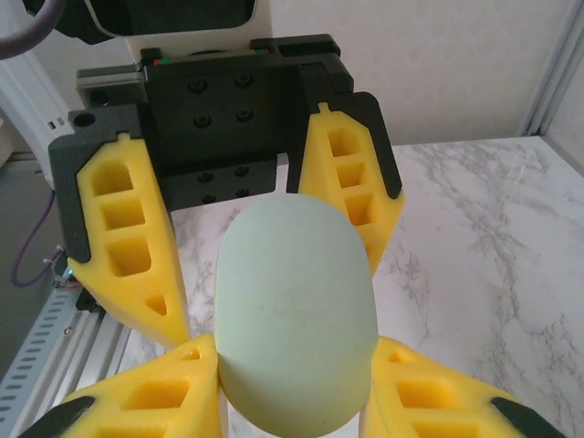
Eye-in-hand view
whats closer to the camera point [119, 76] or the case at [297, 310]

The nearer one is the case at [297, 310].

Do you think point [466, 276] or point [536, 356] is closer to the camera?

Point [536, 356], I think.

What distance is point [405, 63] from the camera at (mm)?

That's 668 mm.

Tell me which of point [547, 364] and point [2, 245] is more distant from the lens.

That's point [2, 245].

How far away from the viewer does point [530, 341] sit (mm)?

The camera is 398 mm from point [530, 341].

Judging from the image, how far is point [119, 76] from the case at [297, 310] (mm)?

Just about 102 mm.

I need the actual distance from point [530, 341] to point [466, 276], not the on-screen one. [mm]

That's roughly 103 mm.

